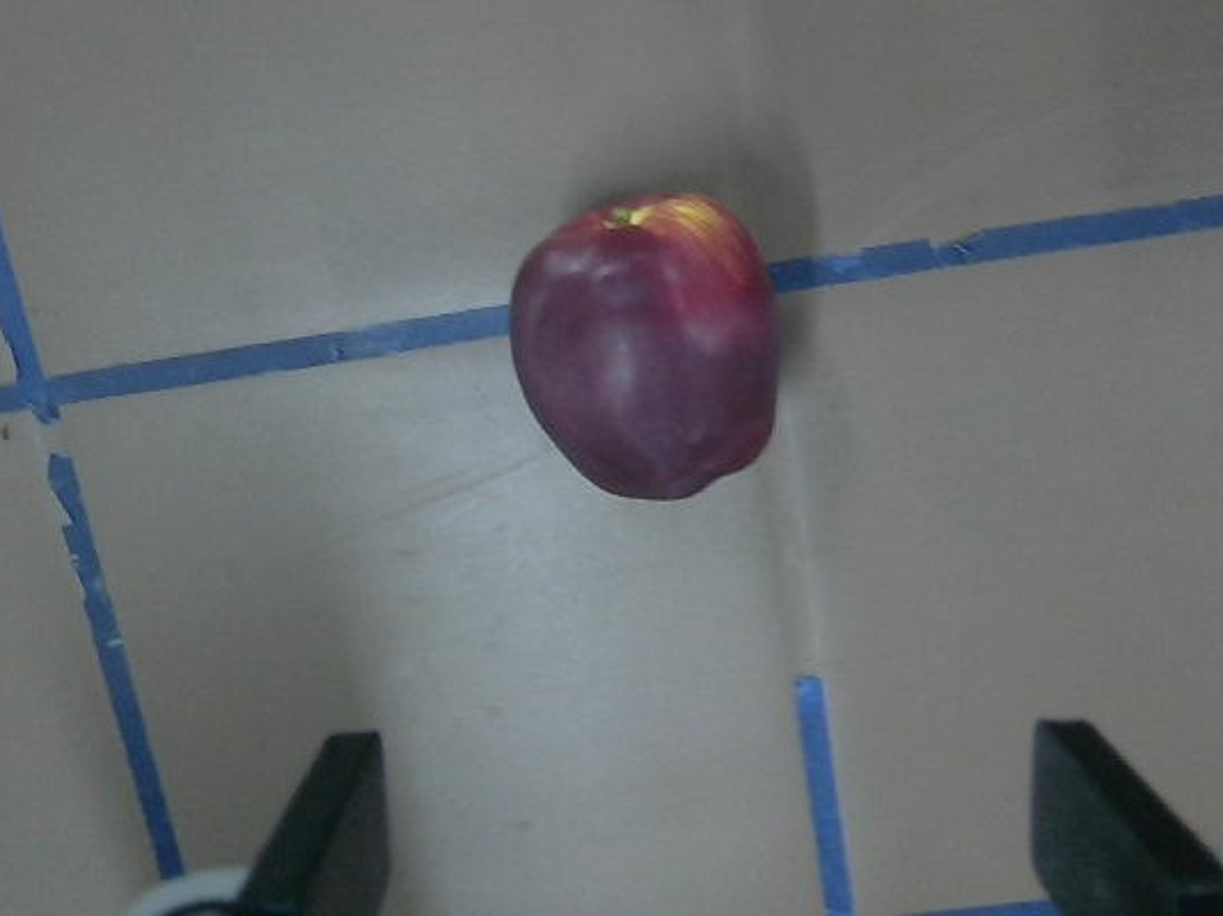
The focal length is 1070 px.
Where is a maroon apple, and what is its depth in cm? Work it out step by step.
Pixel: (646, 342)
Edge pixels: (511, 345), (777, 345)
Span in pixels = 777 - 511 = 266 px
Actual span ~ 7.2 cm
Distance from the camera = focal length * actual span / span in pixels = 1070 * 7.2 / 266 = 29.0 cm
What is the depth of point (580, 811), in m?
0.379
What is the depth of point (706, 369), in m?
0.277
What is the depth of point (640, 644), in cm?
36.4
